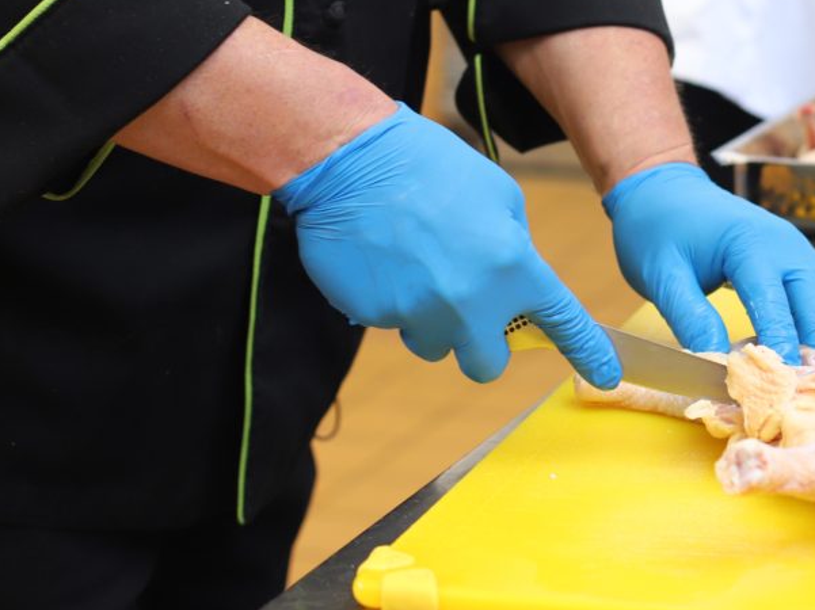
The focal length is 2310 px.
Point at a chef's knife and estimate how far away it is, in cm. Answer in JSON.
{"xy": [642, 362], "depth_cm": 128.3}
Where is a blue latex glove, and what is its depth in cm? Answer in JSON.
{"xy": [435, 251], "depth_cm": 123.0}
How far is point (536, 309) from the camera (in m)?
1.259
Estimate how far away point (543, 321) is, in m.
1.268
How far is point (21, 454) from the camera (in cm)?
138.2
